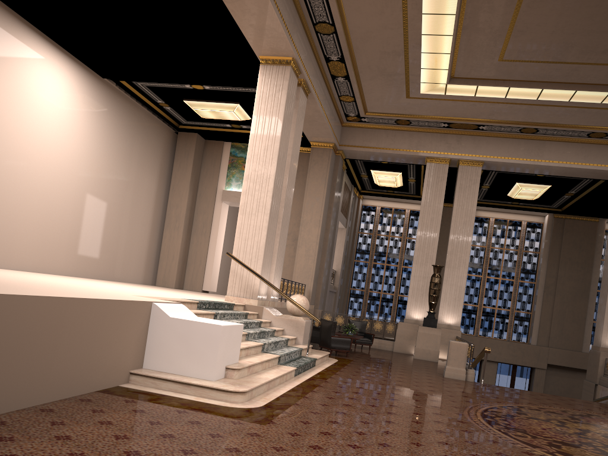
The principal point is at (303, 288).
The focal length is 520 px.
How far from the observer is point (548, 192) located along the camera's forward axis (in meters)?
19.6

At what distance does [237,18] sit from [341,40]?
2.97 metres

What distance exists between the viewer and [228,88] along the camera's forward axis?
1387 cm

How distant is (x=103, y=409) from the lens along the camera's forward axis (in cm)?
479

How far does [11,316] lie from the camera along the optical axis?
4176mm

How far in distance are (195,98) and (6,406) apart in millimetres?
12553

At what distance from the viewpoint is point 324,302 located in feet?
63.2

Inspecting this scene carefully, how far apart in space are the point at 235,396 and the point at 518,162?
1369 cm

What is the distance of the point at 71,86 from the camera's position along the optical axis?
12902mm

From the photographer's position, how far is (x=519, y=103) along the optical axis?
1412 cm

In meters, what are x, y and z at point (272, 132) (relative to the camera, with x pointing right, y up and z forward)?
(-0.67, 3.36, 11.28)

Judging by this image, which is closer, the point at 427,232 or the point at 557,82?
the point at 557,82

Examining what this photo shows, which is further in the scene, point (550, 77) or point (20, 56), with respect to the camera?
point (550, 77)

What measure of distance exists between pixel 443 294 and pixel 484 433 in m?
10.9

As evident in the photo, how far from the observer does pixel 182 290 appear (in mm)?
17929

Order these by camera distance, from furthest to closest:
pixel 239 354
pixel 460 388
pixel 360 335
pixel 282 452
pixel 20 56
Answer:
pixel 360 335 → pixel 20 56 → pixel 460 388 → pixel 239 354 → pixel 282 452

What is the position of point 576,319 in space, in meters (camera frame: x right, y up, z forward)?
(11.44, -1.30, 21.93)

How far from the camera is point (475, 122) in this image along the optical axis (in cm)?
1569

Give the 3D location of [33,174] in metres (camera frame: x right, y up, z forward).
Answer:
(-6.24, 2.61, 12.07)

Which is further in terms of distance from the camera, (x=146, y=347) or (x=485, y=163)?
(x=485, y=163)

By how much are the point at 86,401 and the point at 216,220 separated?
13872 mm

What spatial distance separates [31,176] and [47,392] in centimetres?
901

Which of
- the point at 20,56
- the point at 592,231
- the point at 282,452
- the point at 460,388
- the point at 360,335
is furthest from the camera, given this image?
the point at 592,231
